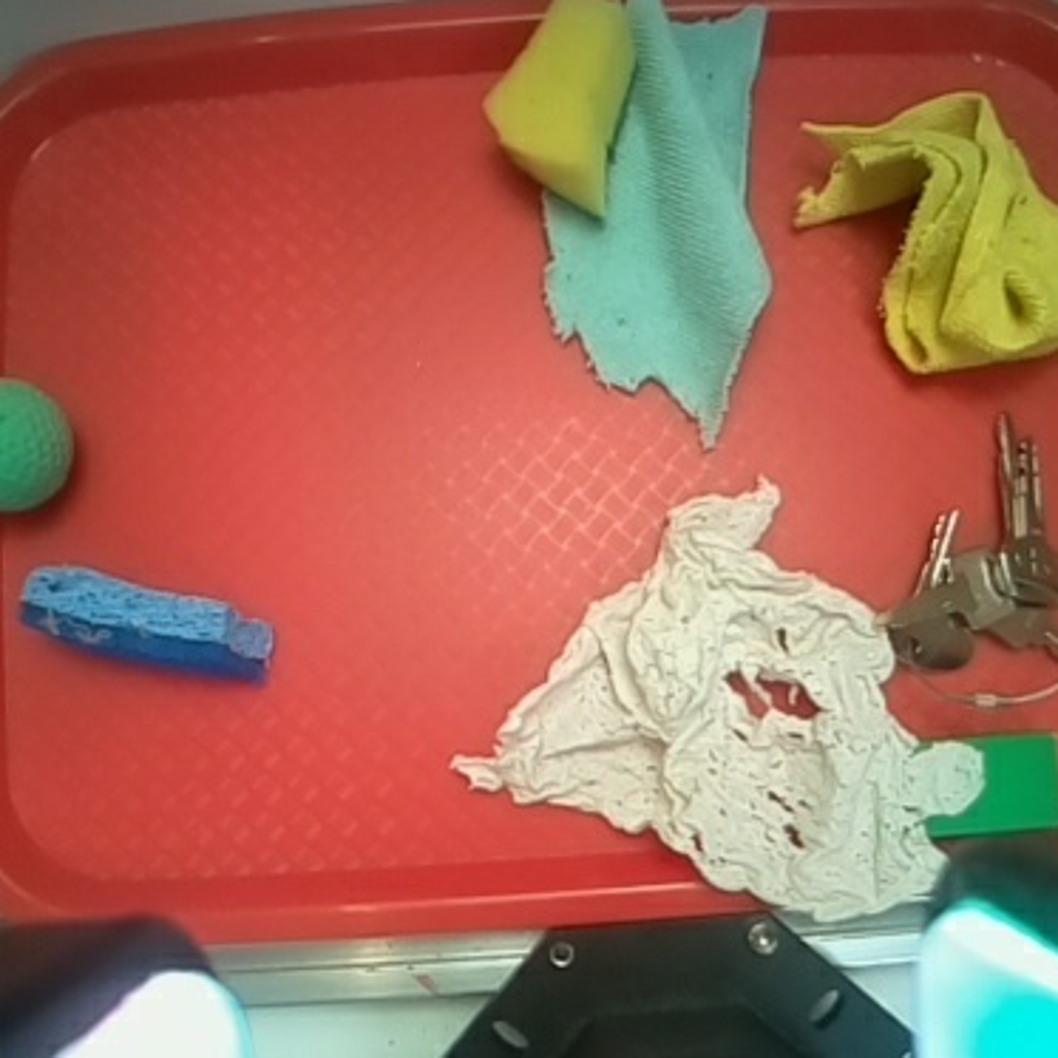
Operator: If the wrist turned the camera away from the yellow rag, would it be turning right or left?
Robot: left
Operator: Suppose the picture is mirrored top-to-bottom. Is the blue sponge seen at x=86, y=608 then to the right or left of the yellow rag?
Robot: left
Operator: To put the blue sponge at the image centre by sliding the object itself, should it move right or left?
Robot: right
